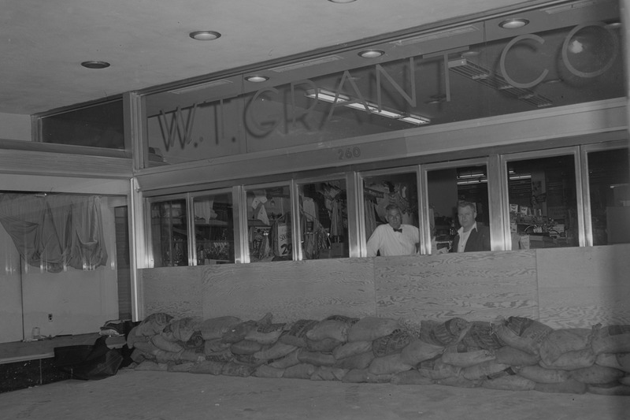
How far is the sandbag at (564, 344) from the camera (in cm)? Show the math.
Opposite edges: (538, 354), (589, 332)
True size: about 41.5 cm
Size in pixels = sqrt((589 - 538)^2 + (354 - 332)^2) = 56 px
Focal length: about 670 px
Depth = focal length * true size / size in pixels = 670 * 41.5 / 56 = 496.5 cm
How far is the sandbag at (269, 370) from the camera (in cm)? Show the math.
Opposite edges: (255, 370), (283, 373)
True size: about 27.5 cm
Size in pixels = sqrt((283 - 255)^2 + (373 - 370)^2) = 28 px
Depth = focal length * true size / size in pixels = 670 * 27.5 / 28 = 658.0 cm
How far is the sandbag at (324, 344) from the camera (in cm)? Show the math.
Opposite edges: (306, 343), (342, 343)
True size: about 33.4 cm
Size in pixels = 342 - 306 = 36 px
Depth = focal length * true size / size in pixels = 670 * 33.4 / 36 = 621.6 cm
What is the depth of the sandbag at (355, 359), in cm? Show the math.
Opposite edges: (335, 365), (374, 358)
True size: about 35.1 cm
Size in pixels = sqrt((374 - 335)^2 + (365 - 358)^2) = 40 px
Depth = focal length * true size / size in pixels = 670 * 35.1 / 40 = 587.9 cm
